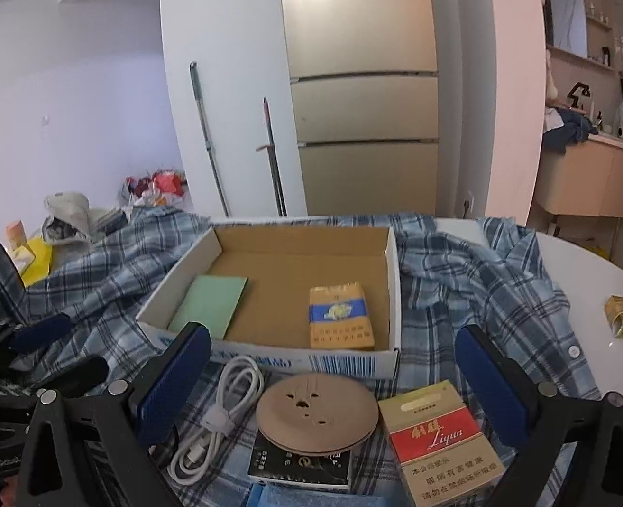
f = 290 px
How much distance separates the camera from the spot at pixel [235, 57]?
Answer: 1310 mm
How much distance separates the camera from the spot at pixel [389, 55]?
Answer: 791 mm
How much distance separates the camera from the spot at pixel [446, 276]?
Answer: 291 mm
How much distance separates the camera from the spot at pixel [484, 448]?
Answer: 122 mm
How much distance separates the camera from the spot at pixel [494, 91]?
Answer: 835 mm
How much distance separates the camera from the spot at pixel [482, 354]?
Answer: 81 mm
